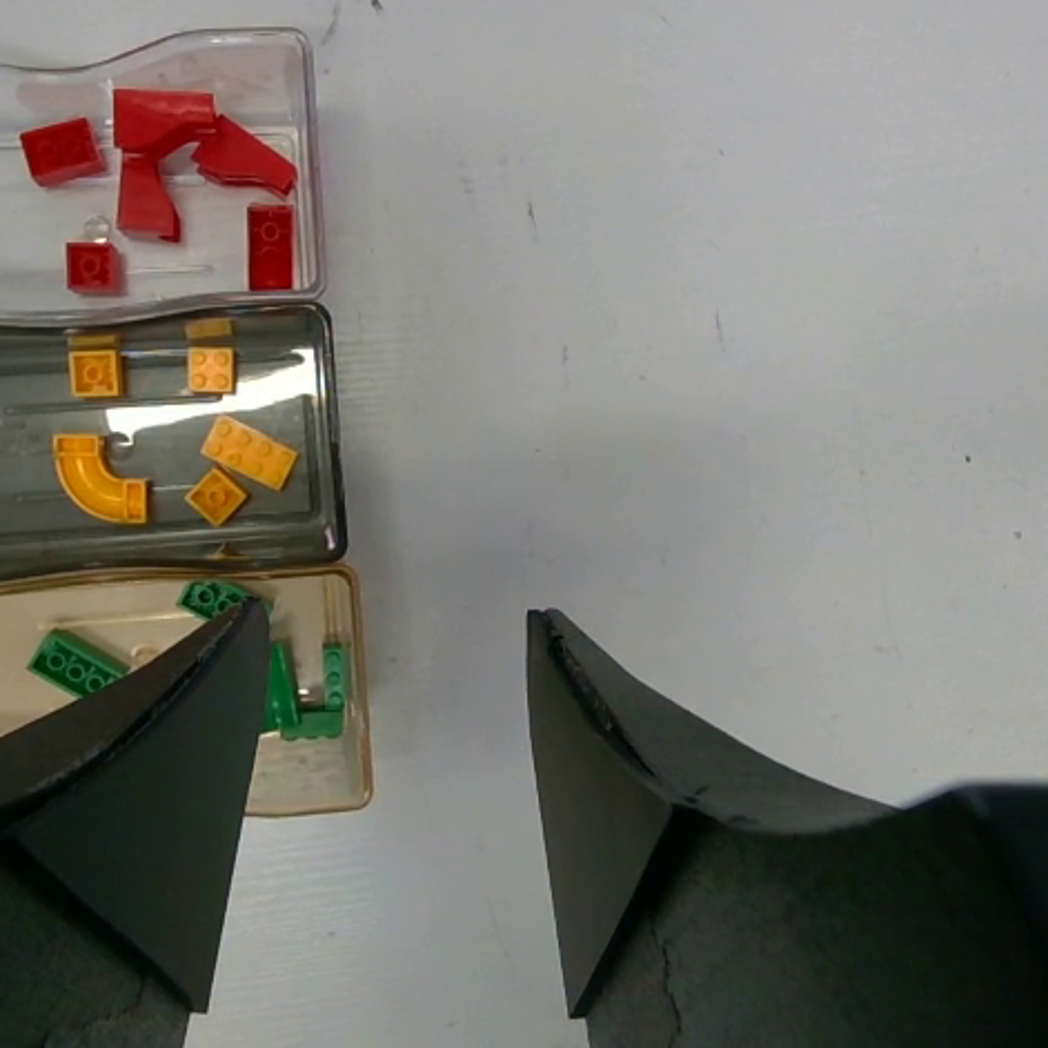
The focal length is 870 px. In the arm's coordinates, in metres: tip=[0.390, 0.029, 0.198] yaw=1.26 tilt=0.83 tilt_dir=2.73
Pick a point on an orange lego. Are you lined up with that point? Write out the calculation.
Orange lego: pixel (236, 446)
Where the gripper would land if lowered vertically: (362, 539)
Gap right in the picture ≈ -0.047 m
Gap up in the picture ≈ 0.034 m
Picture right, in the arm's axes = (cos(yaw), sin(yaw)) = (cos(1.26), sin(1.26)) = (0.306, 0.952)
Picture up, in the arm's axes = (-sin(yaw), cos(yaw)) = (-0.952, 0.306)
Move = gap right × picture right + gap up × picture up = -0.047 × (0.306, 0.952) + 0.034 × (-0.952, 0.306) = (-0.047, -0.034) m
Target = tip + move = (0.390, 0.029) + (-0.047, -0.034) = (0.343, -0.005) m
Distance to move = √((-0.047)² + (-0.034)²) = 0.058 m
Lined up (within 0.02 m)? 0.058 ≥ 0.02, so no
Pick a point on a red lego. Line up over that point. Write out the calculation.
Red lego: pixel (63, 152)
Where the gripper would land if lowered vertically: (362, 539)
Gap right in the picture ≈ -0.106 m
Gap up in the picture ≈ 0.136 m
Picture right, in the arm's axes = (cos(yaw), sin(yaw)) = (cos(1.26), sin(1.26)) = (0.306, 0.952)
Picture up, in the arm's axes = (-sin(yaw), cos(yaw)) = (-0.952, 0.306)
Move = gap right × picture right + gap up × picture up = -0.106 × (0.306, 0.952) + 0.136 × (-0.952, 0.306) = (-0.162, -0.059) m
Target = tip + move = (0.390, 0.029) + (-0.162, -0.059) = (0.228, -0.030) m
Distance to move = √((-0.162)² + (-0.059)²) = 0.172 m
Already lined up (within 0.02 m)? 0.172 ≥ 0.02, so no
